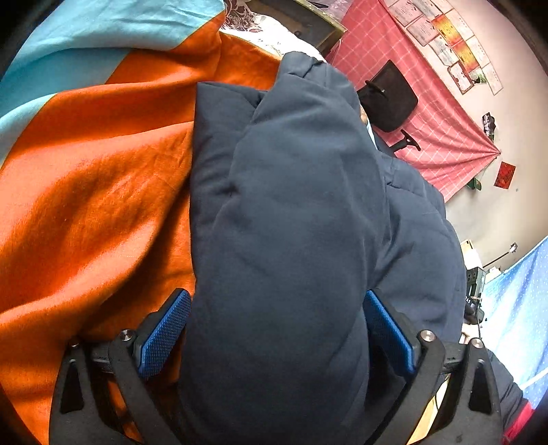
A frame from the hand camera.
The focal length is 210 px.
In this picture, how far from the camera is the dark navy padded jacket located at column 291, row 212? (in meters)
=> The dark navy padded jacket located at column 291, row 212 sits about 0.089 m away.
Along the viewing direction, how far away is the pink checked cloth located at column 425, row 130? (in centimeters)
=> It's 128.4 cm away.
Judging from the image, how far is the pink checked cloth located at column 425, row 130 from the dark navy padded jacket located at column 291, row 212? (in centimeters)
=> Roughly 191.6 cm.
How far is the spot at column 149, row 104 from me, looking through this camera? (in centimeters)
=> Maybe 10.1 cm.
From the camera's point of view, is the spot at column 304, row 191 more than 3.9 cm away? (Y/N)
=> Y
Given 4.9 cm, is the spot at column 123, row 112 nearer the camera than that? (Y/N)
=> N
